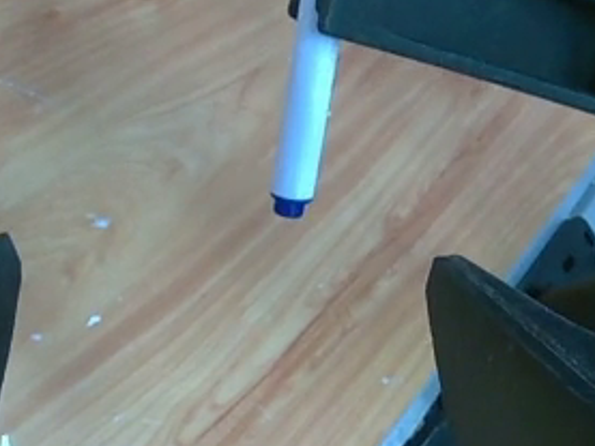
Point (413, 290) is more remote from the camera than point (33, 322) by 14.3 centimeters.
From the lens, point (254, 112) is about 43.5 centimeters away.
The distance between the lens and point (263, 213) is 42.0 centimeters.
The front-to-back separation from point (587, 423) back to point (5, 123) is 25.8 centimeters.
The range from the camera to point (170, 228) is 38.3 centimeters.
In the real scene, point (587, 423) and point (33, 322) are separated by 27.9 centimeters, point to point.
